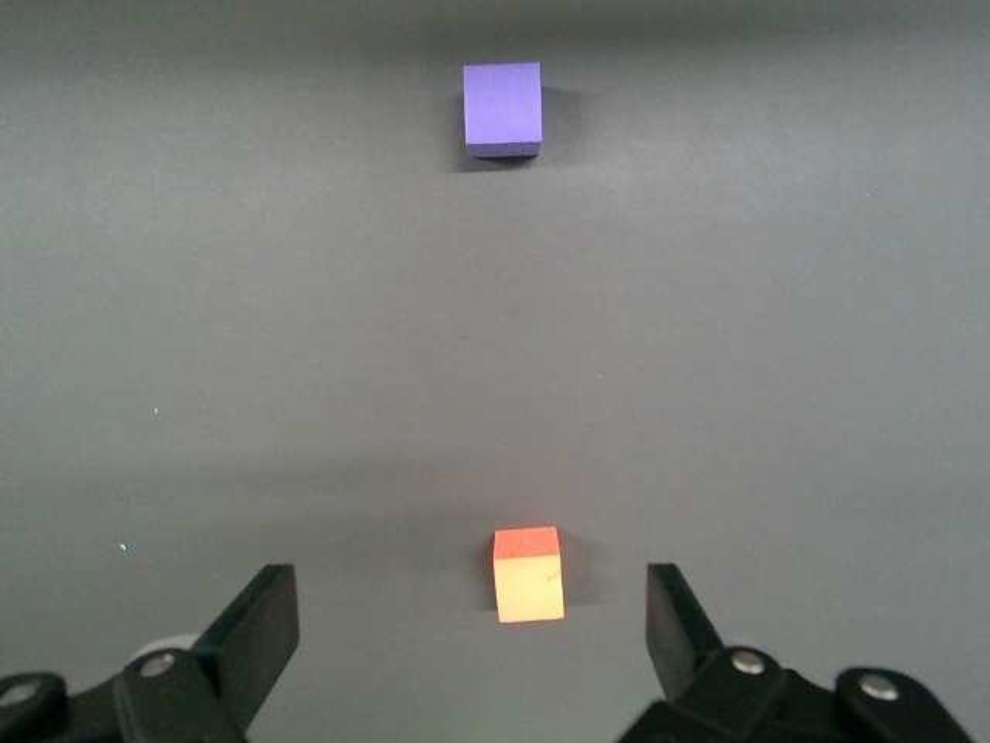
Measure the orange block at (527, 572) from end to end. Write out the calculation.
Physical size ≈ 8.1 cm
Edge pixels: (524, 530), (531, 619)
Size in the image = √((531 - 524)² + (619 - 530)²) = 89 px
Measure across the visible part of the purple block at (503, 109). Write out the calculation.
Physical size ≈ 6.0 cm
Edge pixels: (464, 111), (540, 109)
Size in the image = √((540 - 464)² + (111 - 109)²) = 76 px
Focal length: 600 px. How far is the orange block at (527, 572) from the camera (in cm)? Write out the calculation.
Depth = focal length × physical size / size in the image = 600 × 8.1 / 89 = 54.6 cm
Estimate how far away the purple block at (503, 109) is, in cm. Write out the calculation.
Depth = focal length × physical size / size in the image = 600 × 6.0 / 76 = 47.4 cm
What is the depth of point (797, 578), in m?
0.595
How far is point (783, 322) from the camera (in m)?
0.553
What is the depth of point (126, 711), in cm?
9.5
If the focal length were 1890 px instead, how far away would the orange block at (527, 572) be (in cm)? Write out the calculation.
Depth = focal length × physical size / size in the image = 1890 × 8.1 / 89 = 172.0 cm
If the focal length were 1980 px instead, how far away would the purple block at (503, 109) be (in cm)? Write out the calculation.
Depth = focal length × physical size / size in the image = 1980 × 6.0 / 76 = 156.3 cm
